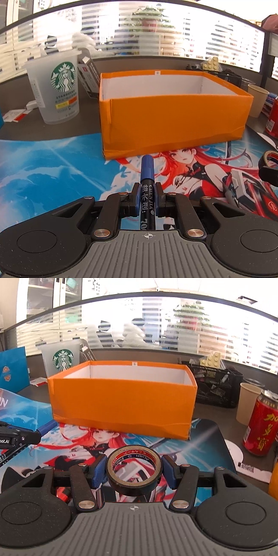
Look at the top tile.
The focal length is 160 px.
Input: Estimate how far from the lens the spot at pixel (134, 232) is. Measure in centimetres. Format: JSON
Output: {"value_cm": 5.9}
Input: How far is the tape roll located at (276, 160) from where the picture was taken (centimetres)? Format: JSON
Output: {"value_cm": 16.4}
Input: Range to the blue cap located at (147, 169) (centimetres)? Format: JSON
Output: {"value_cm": 15.9}
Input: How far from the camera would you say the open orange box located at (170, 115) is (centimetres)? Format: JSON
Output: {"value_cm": 23.1}
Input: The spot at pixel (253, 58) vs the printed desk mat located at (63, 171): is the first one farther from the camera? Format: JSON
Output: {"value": true}
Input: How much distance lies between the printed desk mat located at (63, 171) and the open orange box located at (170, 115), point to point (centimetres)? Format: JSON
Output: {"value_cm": 19.1}
